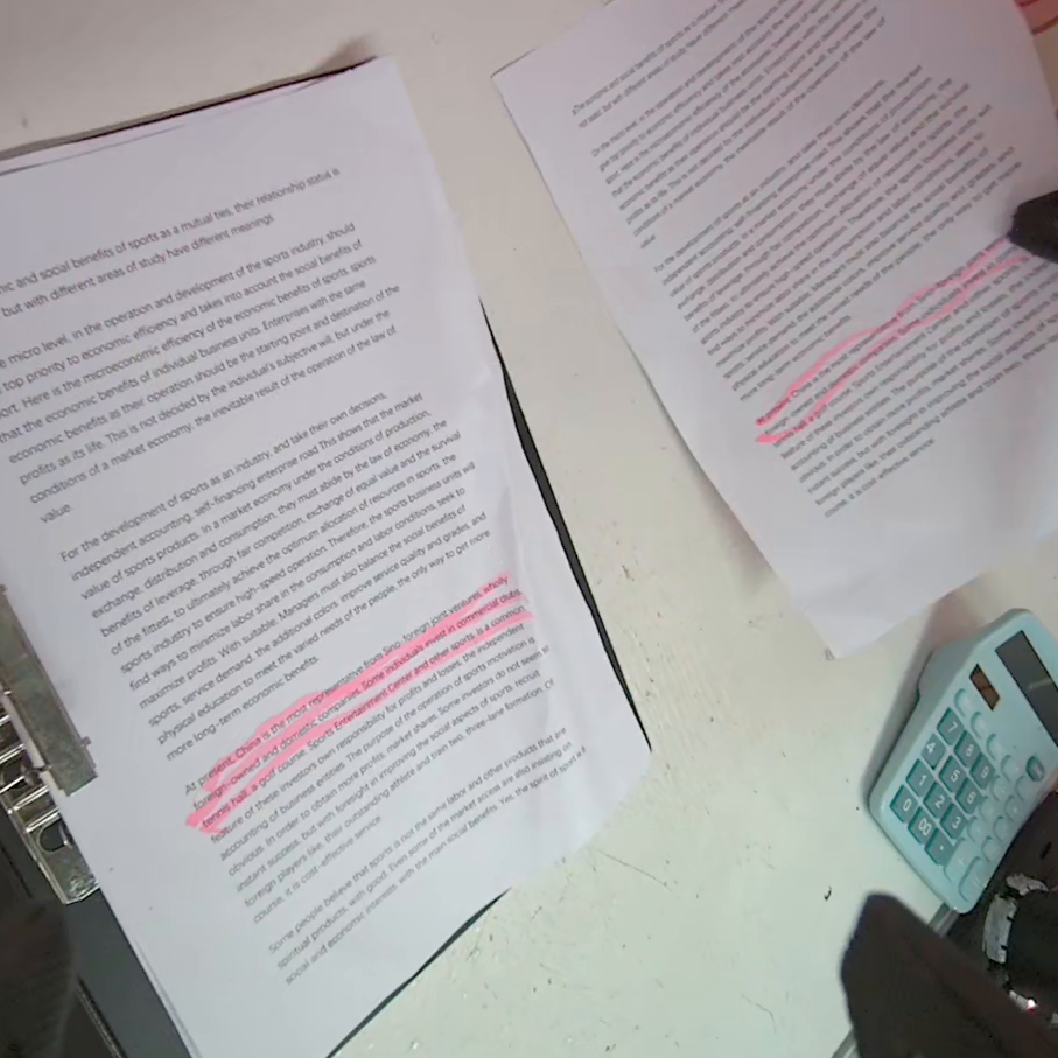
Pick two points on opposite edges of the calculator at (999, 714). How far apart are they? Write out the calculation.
True span ≈ 14.9 cm
Opposite edges: (901, 853), (1053, 639)
Apparent span = √((1053 − 901)² + (853 − 639)²) = 262 px
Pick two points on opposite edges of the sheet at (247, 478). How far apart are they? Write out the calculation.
True span ≈ 30.0 cm
Opposite edges: (68, 156), (484, 903)
Apparent span = √((484 − 68)² + (903 − 156)²) = 855 px
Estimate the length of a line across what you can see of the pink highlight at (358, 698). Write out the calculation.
True span ≈ 14.4 cm
Opposite edges: (190, 814), (516, 590)
Apparent span = √((516 − 190)² + (814 − 590)²) = 396 px
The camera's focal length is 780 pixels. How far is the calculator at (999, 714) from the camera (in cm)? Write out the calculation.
Depth = focal length × true span ÷ apparent span = 780 × 14.9 ÷ 262 = 44.4 cm
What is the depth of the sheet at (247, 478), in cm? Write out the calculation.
Depth = focal length × true span ÷ apparent span = 780 × 30.0 ÷ 855 = 27.4 cm
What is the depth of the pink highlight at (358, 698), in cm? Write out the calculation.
Depth = focal length × true span ÷ apparent span = 780 × 14.4 ÷ 396 = 28.4 cm
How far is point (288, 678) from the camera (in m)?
0.284
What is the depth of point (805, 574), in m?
0.421
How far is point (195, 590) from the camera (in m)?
0.268
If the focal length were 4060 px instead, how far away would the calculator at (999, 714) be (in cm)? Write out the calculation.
Depth = focal length × true span ÷ apparent span = 4060 × 14.9 ÷ 262 = 230.9 cm
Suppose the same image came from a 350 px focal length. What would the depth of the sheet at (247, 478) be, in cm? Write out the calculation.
Depth = focal length × true span ÷ apparent span = 350 × 30.0 ÷ 855 = 12.3 cm
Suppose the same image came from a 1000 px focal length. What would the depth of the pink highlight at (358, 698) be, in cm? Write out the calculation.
Depth = focal length × true span ÷ apparent span = 1000 × 14.4 ÷ 396 = 36.4 cm
